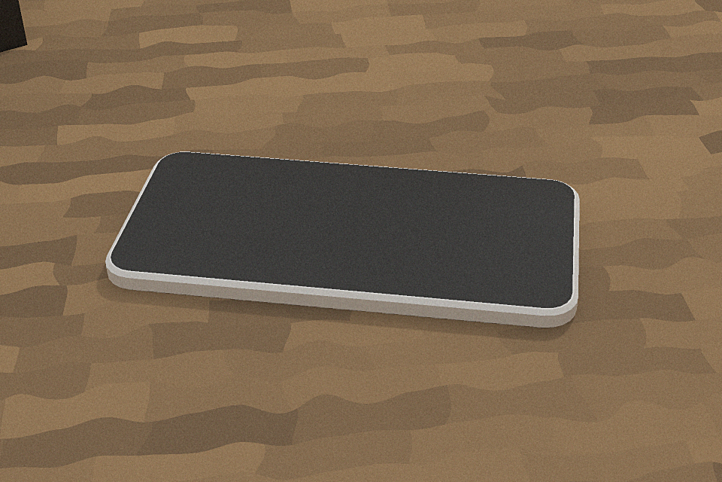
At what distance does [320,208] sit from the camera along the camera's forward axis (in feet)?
1.40

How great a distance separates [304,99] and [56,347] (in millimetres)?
171

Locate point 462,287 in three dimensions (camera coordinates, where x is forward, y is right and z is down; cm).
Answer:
(39.0, 3.3, 1.5)

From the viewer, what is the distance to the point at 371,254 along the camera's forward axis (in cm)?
40.5

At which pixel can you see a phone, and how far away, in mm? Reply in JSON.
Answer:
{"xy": [354, 239], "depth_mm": 412}

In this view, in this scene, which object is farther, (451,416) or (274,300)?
(274,300)

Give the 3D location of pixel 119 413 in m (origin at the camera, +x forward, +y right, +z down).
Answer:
(0.357, -0.072, 0.052)

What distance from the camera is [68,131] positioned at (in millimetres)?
485

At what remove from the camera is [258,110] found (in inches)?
19.56

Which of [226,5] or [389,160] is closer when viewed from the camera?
[389,160]

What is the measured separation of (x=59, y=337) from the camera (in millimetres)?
385

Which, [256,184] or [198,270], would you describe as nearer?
[198,270]

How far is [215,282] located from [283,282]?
23mm

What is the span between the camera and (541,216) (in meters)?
0.42

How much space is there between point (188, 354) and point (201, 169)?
0.09 m

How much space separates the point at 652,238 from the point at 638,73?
12.0cm

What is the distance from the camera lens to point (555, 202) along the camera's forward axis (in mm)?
428

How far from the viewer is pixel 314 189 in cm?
43.6
